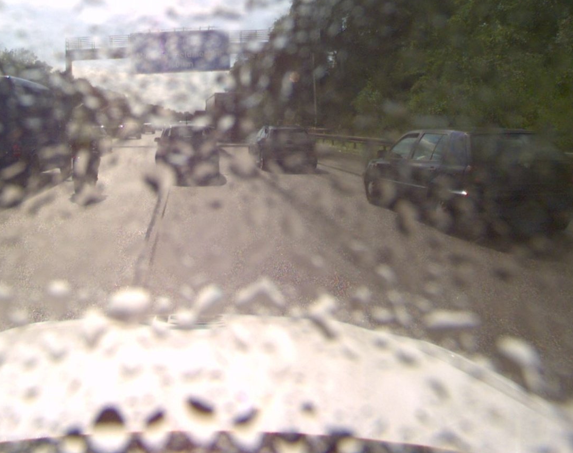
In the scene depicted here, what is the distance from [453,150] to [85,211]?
18.9 ft

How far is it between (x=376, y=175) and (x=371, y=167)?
188mm

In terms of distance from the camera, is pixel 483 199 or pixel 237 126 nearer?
pixel 483 199

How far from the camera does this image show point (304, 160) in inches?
635

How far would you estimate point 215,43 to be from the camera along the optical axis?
1545 inches

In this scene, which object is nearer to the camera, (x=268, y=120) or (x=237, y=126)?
(x=237, y=126)

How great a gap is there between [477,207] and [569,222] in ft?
4.48

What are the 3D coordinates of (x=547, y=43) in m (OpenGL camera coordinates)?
(10.94, 7.89, -24.01)

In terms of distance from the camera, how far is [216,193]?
36.5 feet

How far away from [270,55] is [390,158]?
44.1 meters

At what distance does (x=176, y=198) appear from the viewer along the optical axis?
10272mm

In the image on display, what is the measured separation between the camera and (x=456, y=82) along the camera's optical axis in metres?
26.3

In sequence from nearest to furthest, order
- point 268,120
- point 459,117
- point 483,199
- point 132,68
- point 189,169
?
point 483,199
point 189,169
point 459,117
point 132,68
point 268,120

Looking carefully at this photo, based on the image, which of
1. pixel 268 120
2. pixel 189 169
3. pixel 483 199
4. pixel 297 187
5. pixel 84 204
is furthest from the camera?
pixel 268 120

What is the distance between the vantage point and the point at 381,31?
4115 cm

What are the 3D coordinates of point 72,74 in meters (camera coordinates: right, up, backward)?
(-17.29, 11.80, -37.92)

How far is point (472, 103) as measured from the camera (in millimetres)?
22514

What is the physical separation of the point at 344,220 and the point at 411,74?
26.7 meters

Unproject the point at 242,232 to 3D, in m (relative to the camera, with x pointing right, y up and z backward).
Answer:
(-0.65, -0.09, -7.23)

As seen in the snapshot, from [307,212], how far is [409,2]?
41844 mm

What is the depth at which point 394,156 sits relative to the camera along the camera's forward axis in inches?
361

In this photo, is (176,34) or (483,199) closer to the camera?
(483,199)

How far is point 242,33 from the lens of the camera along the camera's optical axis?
4028cm
